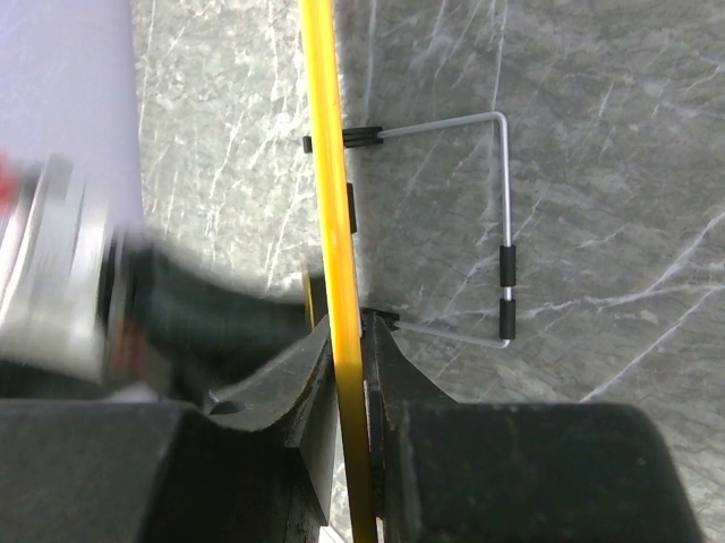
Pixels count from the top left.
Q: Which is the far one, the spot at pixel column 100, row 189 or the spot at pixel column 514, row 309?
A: the spot at pixel column 100, row 189
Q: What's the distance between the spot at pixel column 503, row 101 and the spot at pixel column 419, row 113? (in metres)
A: about 0.06 m
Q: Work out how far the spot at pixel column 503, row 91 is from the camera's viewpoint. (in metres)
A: about 0.27 m
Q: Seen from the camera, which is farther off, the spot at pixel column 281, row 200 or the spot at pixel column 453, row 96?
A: the spot at pixel column 281, row 200
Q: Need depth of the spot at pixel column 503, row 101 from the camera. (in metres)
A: about 0.27 m
